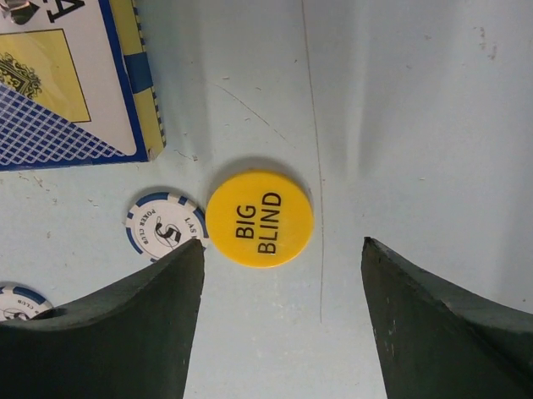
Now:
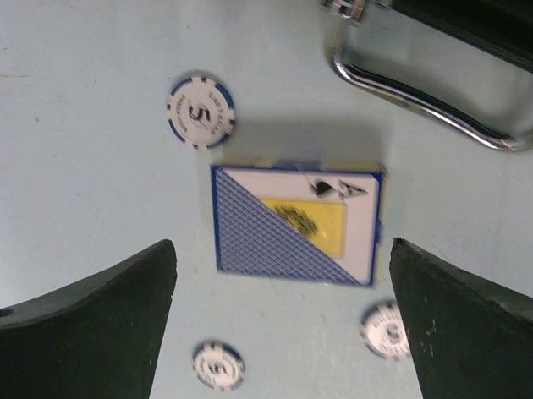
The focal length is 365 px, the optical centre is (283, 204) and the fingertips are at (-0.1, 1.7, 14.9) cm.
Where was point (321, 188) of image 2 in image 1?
[15, 7]
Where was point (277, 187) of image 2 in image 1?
out of view
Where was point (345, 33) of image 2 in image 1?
out of view
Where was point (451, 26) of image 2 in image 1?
out of view
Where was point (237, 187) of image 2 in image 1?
out of view
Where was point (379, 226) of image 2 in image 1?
[125, 57]
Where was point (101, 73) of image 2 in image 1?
out of view
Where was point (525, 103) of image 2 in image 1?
out of view
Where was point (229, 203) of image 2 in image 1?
out of view
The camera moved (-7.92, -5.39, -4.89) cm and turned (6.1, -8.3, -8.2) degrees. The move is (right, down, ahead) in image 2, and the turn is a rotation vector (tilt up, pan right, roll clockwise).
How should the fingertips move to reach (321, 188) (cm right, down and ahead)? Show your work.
In image 1: (15, 7)
Lens distortion: small
Without the rotation = (15, 7) rotated by (-6.1, 8.3, 8.2) degrees = (123, 40)
Shift in x = 123 - 321 = -198 px
Pixels from centre = 123 - 283 = -160 px
Depth = (focal length · move right - pixels from centre · move ahead) / shift = (365 · (-7.92) - (-160) · (-4.89)) / (-198) = (-2890.8 - 782.4) / (-198) = -3673.2 / (-198) = 18.6 cm
Right of the camera = (x - centre x) · depth / focal length = (321 - 283) · 18.6 / 365 = 1.9 cm
Down from the camera = (y - centre y) · depth / focal length = (188 - 204) · 18.6 / 365 = -0.8 cm
Offset = (right, down, depth) - fingertips = (1.9, -0.8, 18.6) - (-0.1, 1.7, 14.9) = (2.0, -2.5, 3.7) cm
Would closing now pinch that exact spot? no
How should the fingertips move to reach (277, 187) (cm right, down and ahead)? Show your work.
In image 1: out of view, so can't triangulate
Estimated depth ≈ 18.9 cm
Right of the camera = (x - centre x) · depth / focal length = (277 - 283) · 18.9 / 365 = -0.3 cm
Down from the camera = (y - centre y) · depth / focal length = (187 - 204) · 18.9 / 365 = -0.9 cm
Offset = (right, down, depth) - fingertips = (-0.3, -0.9, 18.9) - (-0.1, 1.7, 14.9) = (-0.2, -2.6, 4.0) cm
Would closing now pinch that exact spot? no
